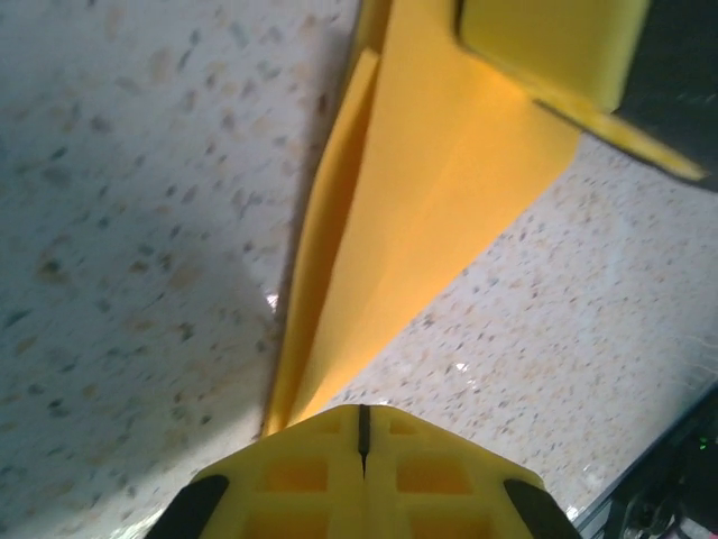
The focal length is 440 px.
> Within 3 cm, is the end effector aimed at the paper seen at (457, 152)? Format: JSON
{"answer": false}
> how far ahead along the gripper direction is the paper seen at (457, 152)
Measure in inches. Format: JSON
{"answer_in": 1.9}
